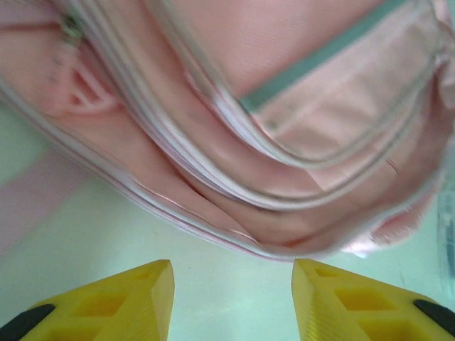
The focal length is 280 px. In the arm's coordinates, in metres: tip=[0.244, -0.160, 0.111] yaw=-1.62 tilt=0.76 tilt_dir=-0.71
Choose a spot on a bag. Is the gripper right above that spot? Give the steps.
Bag: at (280, 128)
Going straight down, the gripper lands at: (156, 242)
Gap right in the image ≈ 0.040 m
Gap up in the image ≈ 0.060 m
Image right, in the arm's axes = (cos(yaw), sin(yaw)) = (cos(-1.62), sin(-1.62)) = (-0.049, -0.999)
Image up, in the arm's axes = (-sin(yaw), cos(yaw)) = (0.999, -0.049)
Move = gap right * image right + gap up * image up = 0.040 * (-0.049, -0.999) + 0.060 * (0.999, -0.049) = (0.058, -0.043) m
Target = tip + move = (0.244, -0.160) + (0.058, -0.043) = (0.302, -0.203) m
Distance to move = sqrt(0.058^2 + (-0.043)^2) = 0.072 m
Lined up (within 0.02 m)? 0.072 >= 0.02, so no
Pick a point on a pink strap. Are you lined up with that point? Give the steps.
Pink strap: at (32, 195)
Going straight down, the gripper lands at: (156, 242)
Gap right in the image ≈ -0.067 m
Gap up in the image ≈ 0.029 m
Image right, in the arm's axes = (cos(yaw), sin(yaw)) = (cos(-1.62), sin(-1.62)) = (-0.049, -0.999)
Image up, in the arm's axes = (-sin(yaw), cos(yaw)) = (0.999, -0.049)
Move = gap right * image right + gap up * image up = -0.067 * (-0.049, -0.999) + 0.029 * (0.999, -0.049) = (0.032, 0.066) m
Target = tip + move = (0.244, -0.160) + (0.032, 0.066) = (0.276, -0.094) m
Distance to move = sqrt(0.032^2 + 0.066^2) = 0.073 m
Lined up (within 0.02 m)? 0.073 >= 0.02, so no
